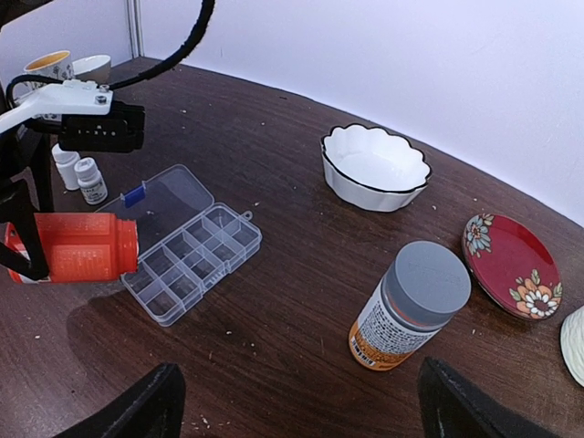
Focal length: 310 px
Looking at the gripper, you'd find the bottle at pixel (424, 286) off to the right in this shot.
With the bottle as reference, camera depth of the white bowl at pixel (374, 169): farther.
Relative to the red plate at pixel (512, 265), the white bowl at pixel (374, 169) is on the left in the image.
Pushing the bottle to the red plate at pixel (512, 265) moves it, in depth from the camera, farther
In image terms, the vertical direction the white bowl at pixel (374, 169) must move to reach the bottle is down.
